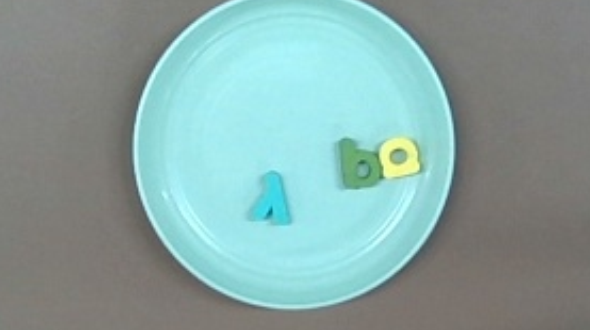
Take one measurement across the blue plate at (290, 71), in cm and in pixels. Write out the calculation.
Real size ≈ 19.7 cm
Edges: (135, 147), (454, 147)
Size in the image = 454 - 135 = 319 px
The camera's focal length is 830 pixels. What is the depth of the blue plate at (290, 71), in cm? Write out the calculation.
Distance = focal length * real size / size in the image = 830 * 19.7 / 319 = 51.3 cm
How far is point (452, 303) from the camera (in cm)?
55.7
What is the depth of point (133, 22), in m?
0.51
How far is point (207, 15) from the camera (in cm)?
48.4
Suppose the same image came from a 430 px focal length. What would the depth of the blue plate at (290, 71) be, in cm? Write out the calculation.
Distance = focal length * real size / size in the image = 430 * 19.7 / 319 = 26.6 cm
